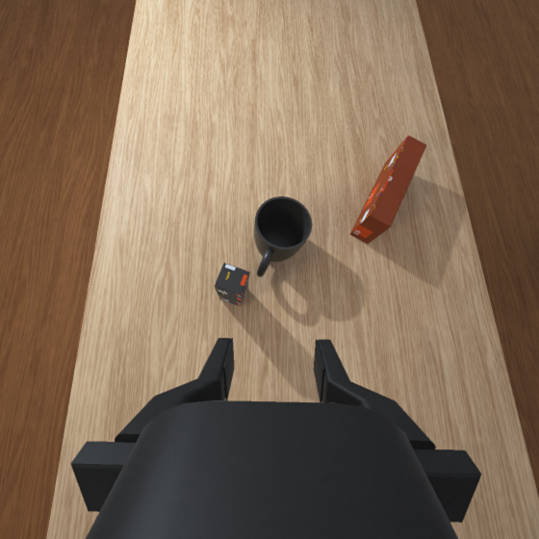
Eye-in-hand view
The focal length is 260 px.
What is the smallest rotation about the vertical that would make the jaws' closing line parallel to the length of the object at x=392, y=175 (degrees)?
about 62 degrees
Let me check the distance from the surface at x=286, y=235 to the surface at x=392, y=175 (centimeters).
about 16.9 cm
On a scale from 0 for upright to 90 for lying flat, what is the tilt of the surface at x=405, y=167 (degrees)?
about 90 degrees
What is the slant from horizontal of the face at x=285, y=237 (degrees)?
about 0 degrees
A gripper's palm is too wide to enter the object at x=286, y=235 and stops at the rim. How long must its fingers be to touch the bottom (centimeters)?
about 6.3 cm
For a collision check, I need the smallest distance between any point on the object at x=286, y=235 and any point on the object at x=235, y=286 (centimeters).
about 1.5 cm
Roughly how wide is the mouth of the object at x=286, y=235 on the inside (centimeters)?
about 6.6 cm
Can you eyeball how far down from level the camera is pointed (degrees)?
about 73 degrees
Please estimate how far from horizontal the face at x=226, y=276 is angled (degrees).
about 0 degrees
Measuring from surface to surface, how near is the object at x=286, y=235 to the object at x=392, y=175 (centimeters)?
about 8.1 cm
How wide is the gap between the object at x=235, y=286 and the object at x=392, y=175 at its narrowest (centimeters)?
about 18.0 cm
